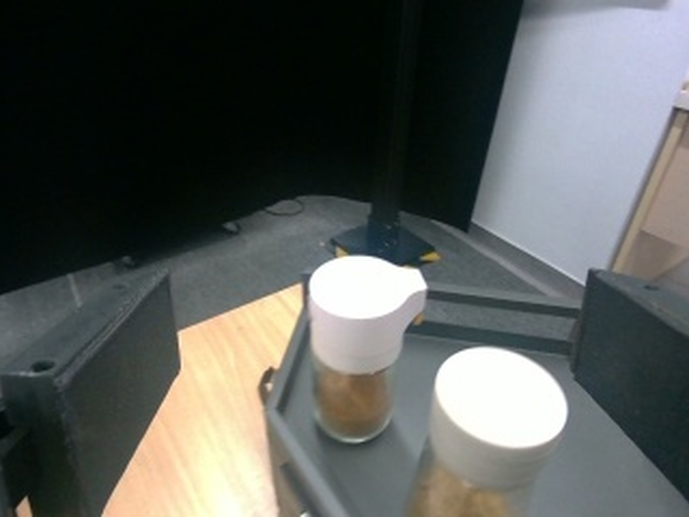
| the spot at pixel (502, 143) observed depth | 1.82 metres. |
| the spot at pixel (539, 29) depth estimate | 1.54 metres. |
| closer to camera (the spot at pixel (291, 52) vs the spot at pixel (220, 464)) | The spot at pixel (220, 464). |
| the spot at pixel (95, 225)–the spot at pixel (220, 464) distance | 1.26 metres. |
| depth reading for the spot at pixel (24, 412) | 0.06 metres. |
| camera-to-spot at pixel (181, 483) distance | 0.43 metres. |
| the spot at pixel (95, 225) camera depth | 1.48 metres. |
